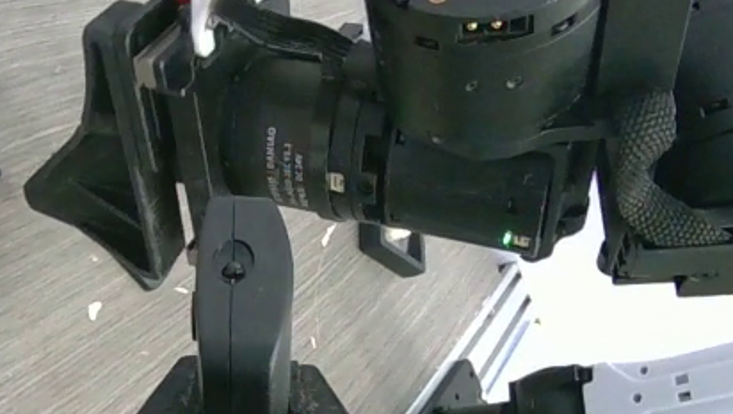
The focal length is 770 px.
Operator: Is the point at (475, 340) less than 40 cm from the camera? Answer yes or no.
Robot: No.
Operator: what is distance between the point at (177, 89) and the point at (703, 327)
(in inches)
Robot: About 28.6 in.
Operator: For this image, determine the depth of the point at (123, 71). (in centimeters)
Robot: About 22.5 cm.
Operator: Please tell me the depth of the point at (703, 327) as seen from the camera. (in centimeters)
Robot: About 81.5 cm.
